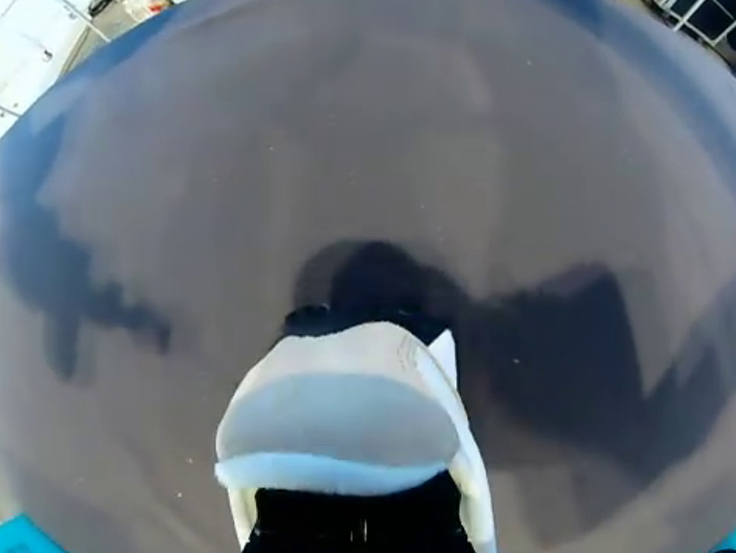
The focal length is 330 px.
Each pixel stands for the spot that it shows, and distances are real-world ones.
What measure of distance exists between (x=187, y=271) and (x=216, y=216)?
0.122 ft

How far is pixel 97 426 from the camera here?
0.172 m

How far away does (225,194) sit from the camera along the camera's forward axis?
0.179 metres

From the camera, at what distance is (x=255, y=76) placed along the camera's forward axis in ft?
0.616

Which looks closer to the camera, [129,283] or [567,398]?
[567,398]

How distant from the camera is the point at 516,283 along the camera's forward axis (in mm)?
161

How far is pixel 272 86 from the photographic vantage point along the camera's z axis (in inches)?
7.30

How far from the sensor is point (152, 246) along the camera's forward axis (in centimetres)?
18.0

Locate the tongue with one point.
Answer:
(339, 423)

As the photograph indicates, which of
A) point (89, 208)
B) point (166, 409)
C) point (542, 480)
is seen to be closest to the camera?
point (542, 480)

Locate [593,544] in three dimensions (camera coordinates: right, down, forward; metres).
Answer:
(0.170, 0.188, 0.134)

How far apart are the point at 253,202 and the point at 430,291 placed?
0.359 ft

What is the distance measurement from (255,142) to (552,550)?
13.12 inches

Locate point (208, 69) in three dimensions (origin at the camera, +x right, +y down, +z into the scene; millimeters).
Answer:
(-118, -163, 193)

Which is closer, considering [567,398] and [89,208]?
[567,398]

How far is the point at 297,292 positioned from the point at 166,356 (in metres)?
0.096

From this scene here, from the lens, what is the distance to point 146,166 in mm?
188

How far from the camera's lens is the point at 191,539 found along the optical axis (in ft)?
0.515
